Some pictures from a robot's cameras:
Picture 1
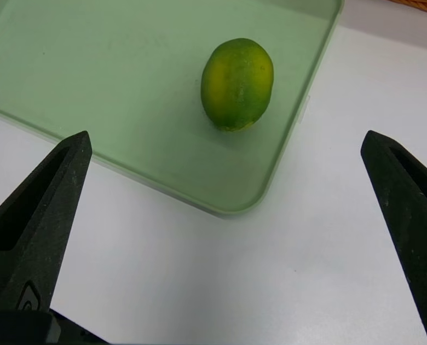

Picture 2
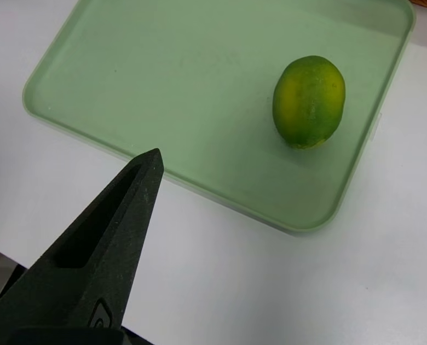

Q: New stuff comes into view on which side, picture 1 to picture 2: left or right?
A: Left.
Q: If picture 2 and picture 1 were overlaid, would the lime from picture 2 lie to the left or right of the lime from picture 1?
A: Right.
